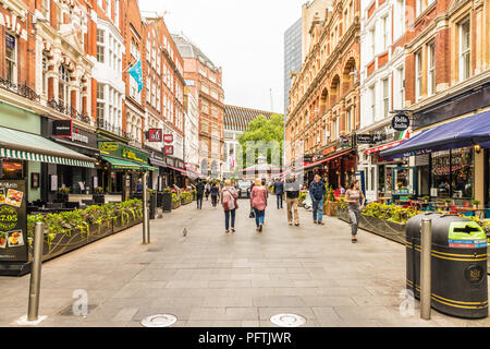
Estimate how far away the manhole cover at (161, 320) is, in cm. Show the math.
Endpoints: (141, 321), (177, 320)
True size ≈ 41.4 cm
Size in pixels = sqrt((177 - 141)^2 + (321 - 320)^2) = 36 px
Focal length ≈ 360 px
Distance from the camera = focal length * true size / size in pixels = 360 * 41.4 / 36 = 414.0 cm
